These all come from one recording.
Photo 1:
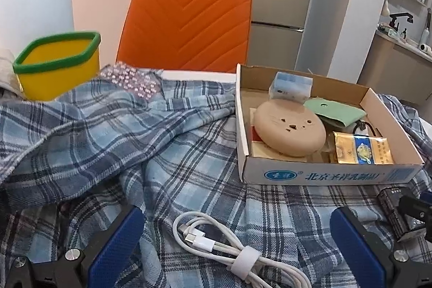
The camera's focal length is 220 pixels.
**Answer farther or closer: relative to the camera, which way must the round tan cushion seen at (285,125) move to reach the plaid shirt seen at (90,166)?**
Closer

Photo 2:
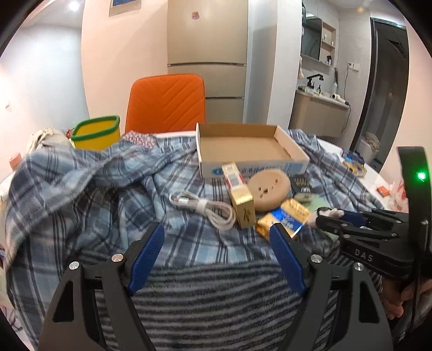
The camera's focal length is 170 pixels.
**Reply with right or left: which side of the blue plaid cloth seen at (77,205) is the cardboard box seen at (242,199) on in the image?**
Right

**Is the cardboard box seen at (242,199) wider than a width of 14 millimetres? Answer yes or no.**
Yes

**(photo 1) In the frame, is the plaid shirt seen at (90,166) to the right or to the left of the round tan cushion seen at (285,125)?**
Left

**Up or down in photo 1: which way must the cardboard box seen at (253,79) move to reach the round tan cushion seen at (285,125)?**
Down

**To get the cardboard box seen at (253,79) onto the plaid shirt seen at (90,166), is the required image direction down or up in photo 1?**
Down

